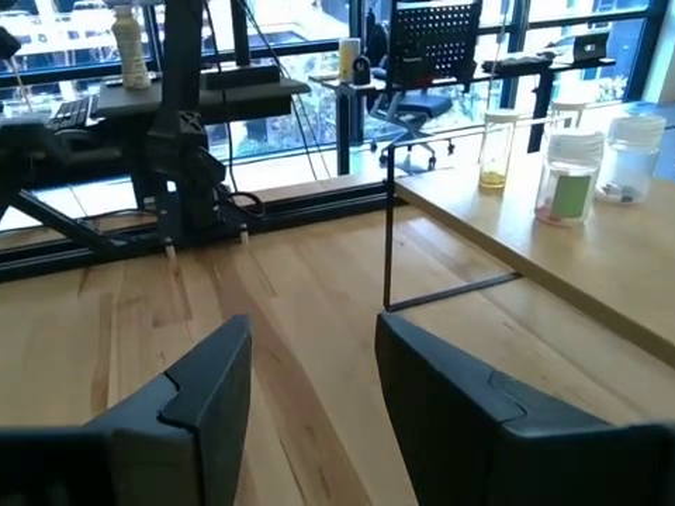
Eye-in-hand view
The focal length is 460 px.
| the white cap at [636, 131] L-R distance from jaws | 24 centimeters to the right |
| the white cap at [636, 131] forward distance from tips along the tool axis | 23 centimeters |
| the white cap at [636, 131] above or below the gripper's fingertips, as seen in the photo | above |
